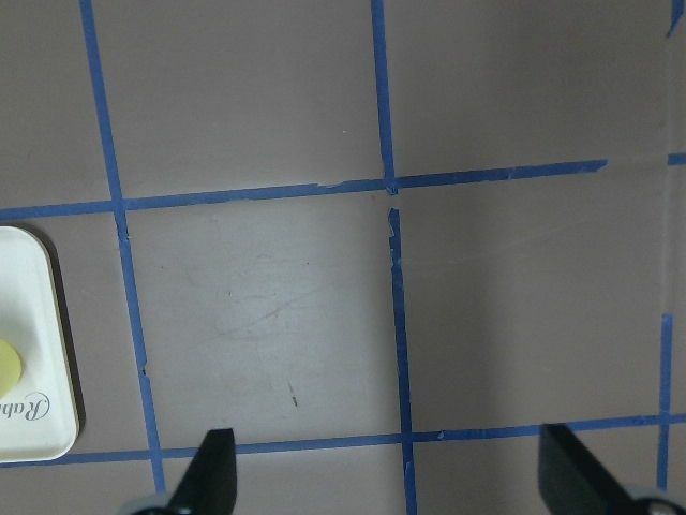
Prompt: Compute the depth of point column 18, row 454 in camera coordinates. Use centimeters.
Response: About 47.5 centimeters.

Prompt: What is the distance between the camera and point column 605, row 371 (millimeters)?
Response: About 458 millimeters.

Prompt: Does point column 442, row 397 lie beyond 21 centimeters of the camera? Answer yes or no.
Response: Yes.

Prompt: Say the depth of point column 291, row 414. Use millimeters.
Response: About 469 millimeters.

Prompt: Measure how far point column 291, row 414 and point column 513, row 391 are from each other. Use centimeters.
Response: About 21.0 centimeters.

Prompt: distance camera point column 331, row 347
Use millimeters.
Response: About 457 millimeters.

